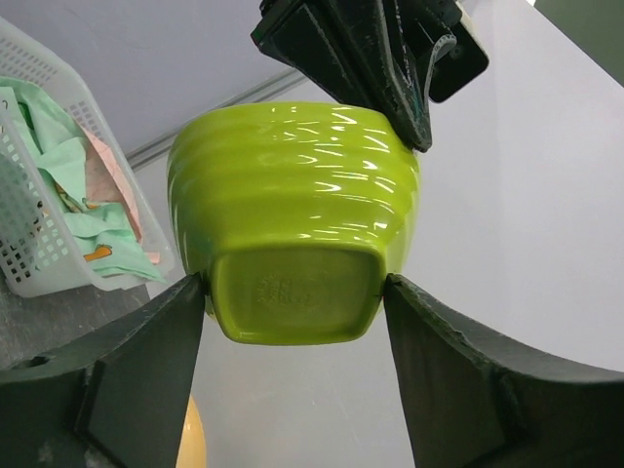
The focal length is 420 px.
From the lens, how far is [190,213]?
138mm

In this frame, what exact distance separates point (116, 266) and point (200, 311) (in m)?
0.382

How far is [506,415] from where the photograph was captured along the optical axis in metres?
0.063

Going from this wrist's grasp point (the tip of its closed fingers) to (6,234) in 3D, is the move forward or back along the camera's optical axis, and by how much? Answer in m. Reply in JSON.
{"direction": "forward", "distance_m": 0.264}

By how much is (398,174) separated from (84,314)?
527mm

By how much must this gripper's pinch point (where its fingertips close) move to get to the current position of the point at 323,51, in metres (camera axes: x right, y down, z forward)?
(0.011, -0.090, 0.018)

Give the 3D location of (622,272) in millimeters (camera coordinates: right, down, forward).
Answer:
(474, 59, 654)

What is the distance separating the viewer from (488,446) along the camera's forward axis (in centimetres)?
7.0

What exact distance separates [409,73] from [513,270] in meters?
0.600

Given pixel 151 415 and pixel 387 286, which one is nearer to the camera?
pixel 151 415

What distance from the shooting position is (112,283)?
433 millimetres

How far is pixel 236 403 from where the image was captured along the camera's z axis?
2.239 feet

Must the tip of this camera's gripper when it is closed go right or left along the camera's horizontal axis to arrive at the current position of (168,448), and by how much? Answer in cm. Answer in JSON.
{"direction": "left", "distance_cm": 3.0}

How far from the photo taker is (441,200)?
0.744 m

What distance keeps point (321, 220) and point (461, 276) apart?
0.620m

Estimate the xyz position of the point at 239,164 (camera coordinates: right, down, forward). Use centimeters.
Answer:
(-2.3, -2.2, 13.3)

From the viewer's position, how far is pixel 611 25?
1957 millimetres

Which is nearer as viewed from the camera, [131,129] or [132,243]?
[132,243]

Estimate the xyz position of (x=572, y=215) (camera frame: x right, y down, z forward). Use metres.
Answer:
(0.424, -0.029, 0.696)

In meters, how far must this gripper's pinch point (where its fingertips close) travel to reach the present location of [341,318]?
0.021

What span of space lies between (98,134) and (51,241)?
0.293 metres

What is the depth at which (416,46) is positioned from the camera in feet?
0.670

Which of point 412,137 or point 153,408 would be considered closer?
point 153,408

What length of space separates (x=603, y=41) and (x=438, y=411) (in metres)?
2.483

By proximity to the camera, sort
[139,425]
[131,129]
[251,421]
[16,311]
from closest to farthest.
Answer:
[139,425] → [16,311] → [251,421] → [131,129]

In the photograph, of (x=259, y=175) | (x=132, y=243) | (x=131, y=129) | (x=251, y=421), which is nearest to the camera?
(x=259, y=175)

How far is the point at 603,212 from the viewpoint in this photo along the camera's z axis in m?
0.688
